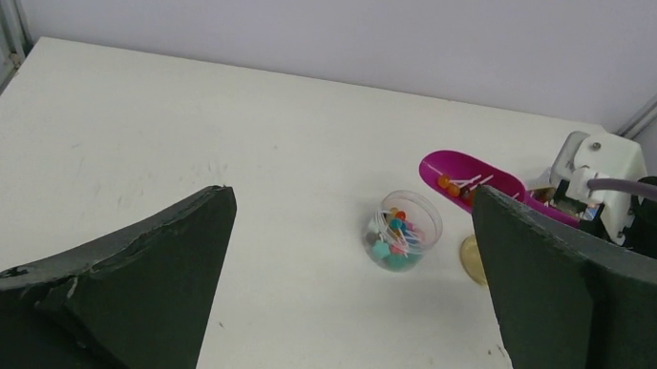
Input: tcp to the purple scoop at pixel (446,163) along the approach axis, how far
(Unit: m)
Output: about 0.198 meters
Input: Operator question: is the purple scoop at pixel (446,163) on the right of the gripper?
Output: yes
